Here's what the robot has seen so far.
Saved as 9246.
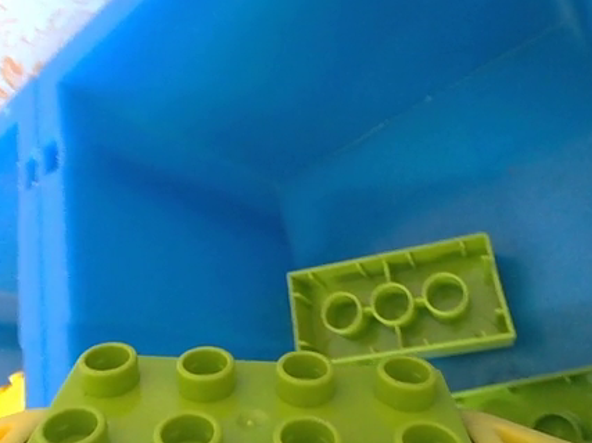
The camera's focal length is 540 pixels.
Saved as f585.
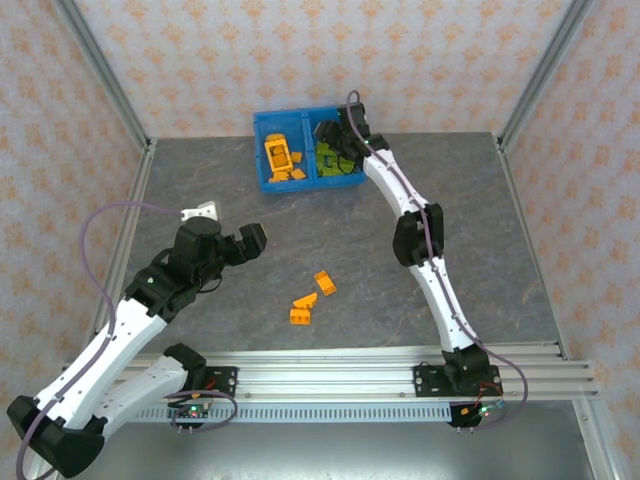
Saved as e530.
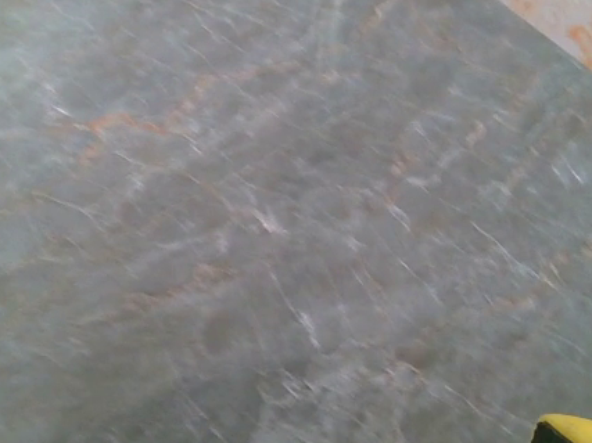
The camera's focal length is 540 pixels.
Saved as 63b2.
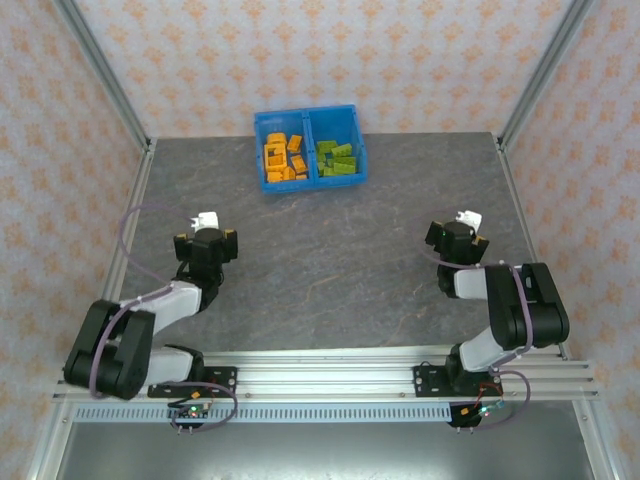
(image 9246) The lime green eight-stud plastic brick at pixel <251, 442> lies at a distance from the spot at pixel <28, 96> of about 142 mm.
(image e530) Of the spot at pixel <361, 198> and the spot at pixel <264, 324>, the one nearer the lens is the spot at pixel <264, 324>.
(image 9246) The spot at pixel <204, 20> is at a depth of 148 mm.
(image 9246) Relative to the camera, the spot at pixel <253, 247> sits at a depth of 210 mm.
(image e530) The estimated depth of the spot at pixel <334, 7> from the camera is 273 mm.
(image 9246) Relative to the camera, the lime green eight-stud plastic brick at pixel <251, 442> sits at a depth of 73 mm.
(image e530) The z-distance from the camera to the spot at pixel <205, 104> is 223 mm.
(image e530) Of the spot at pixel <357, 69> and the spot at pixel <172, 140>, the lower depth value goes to the spot at pixel <172, 140>.
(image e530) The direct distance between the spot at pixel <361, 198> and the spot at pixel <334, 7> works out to 125 mm.
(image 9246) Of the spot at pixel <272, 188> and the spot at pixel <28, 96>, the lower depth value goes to the spot at pixel <28, 96>.
